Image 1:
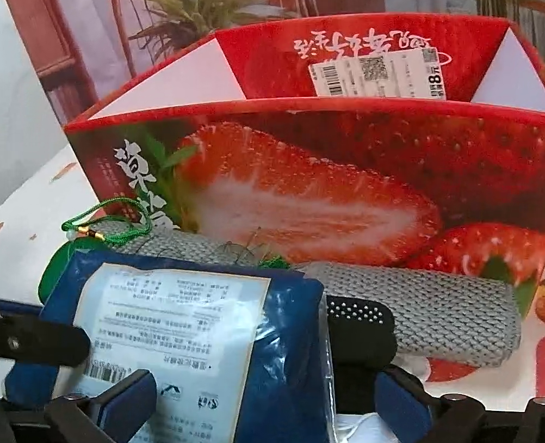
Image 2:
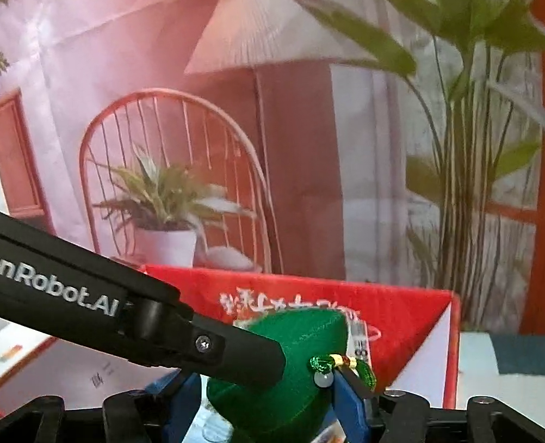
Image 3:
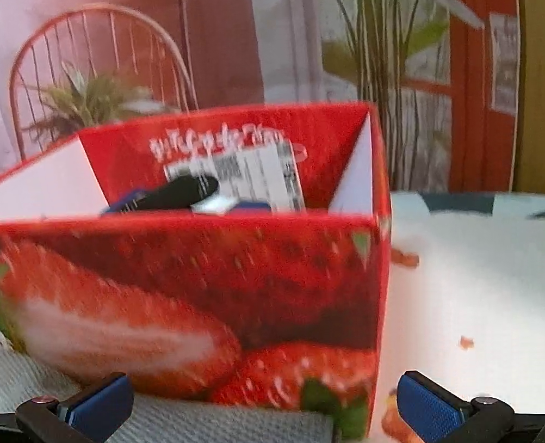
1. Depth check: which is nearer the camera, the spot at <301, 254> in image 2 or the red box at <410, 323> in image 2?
red box at <410, 323> in image 2
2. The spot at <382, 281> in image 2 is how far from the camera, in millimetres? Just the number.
627
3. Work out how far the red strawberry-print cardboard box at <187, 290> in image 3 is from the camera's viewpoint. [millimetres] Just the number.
170
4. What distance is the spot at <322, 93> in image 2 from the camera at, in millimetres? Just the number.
560
